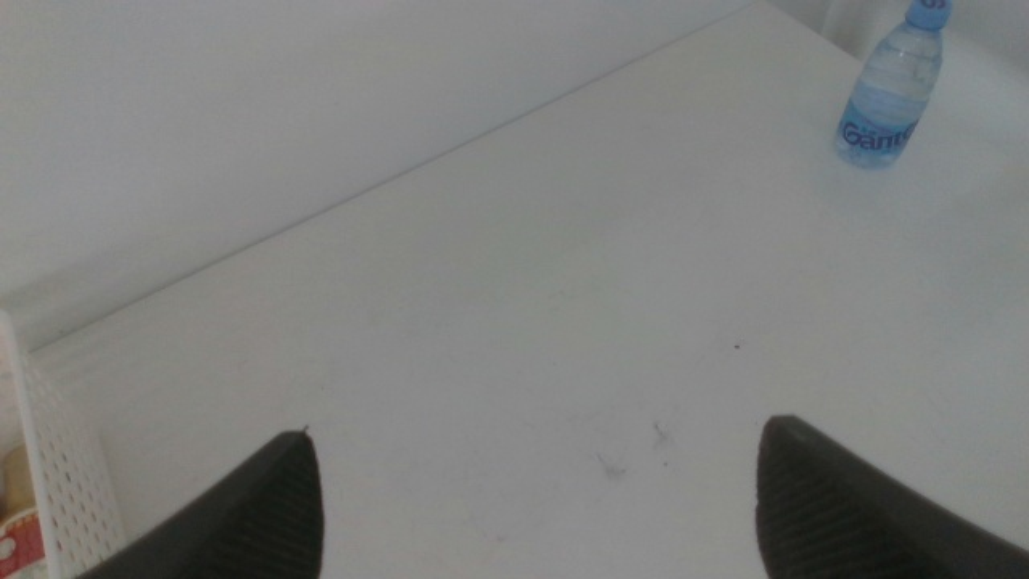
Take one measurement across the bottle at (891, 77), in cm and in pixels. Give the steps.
Physical size ≈ 5.9 cm
Endpoints: (866, 65), (928, 94)
Size in the image = √((928 - 866)² + (94 - 65)²) = 68 px
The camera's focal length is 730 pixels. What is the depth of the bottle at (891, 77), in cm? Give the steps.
Depth = focal length × physical size / size in the image = 730 × 5.9 / 68 = 63.3 cm
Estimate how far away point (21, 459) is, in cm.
54.7
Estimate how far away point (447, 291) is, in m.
0.658
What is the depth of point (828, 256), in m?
0.659
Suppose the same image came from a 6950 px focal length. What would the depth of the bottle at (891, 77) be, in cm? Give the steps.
Depth = focal length × physical size / size in the image = 6950 × 5.9 / 68 = 603.0 cm
